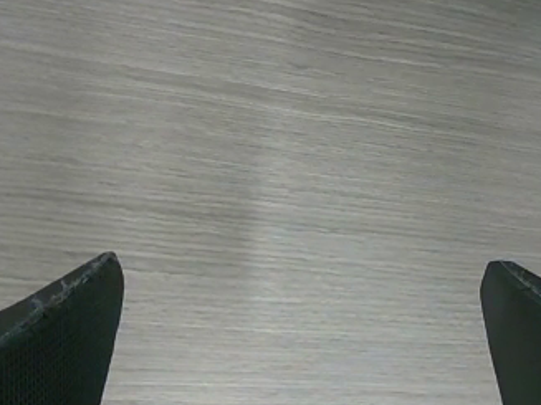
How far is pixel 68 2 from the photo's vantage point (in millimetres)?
325

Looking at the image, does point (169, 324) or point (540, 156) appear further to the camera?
point (540, 156)

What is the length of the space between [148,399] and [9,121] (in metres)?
0.153

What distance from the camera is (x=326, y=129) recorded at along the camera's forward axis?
1.157ft

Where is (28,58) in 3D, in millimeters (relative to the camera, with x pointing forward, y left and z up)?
(322, 116, 70)

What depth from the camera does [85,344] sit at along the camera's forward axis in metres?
0.127

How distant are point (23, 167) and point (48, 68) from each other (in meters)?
0.050

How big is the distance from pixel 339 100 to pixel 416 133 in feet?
0.158

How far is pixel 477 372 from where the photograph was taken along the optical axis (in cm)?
37.1

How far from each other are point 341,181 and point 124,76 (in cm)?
12.5

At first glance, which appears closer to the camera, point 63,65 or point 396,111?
point 63,65

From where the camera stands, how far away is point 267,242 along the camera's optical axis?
1.136ft

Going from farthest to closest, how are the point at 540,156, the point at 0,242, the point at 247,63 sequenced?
the point at 540,156 → the point at 247,63 → the point at 0,242

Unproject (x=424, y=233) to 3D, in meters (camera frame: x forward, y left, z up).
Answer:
(0.364, -0.088, -0.018)

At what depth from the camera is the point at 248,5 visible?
34.3 centimetres

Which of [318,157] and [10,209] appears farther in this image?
[318,157]

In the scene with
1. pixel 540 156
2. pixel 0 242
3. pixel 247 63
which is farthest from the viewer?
pixel 540 156

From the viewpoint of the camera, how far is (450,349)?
1.206 feet

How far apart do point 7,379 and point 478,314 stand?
32.0 cm

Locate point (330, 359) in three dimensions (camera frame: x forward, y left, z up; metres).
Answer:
(0.353, -0.033, -0.085)

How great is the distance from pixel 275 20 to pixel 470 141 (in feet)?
0.431

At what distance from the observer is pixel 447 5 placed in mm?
367

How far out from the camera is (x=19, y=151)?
32.1cm
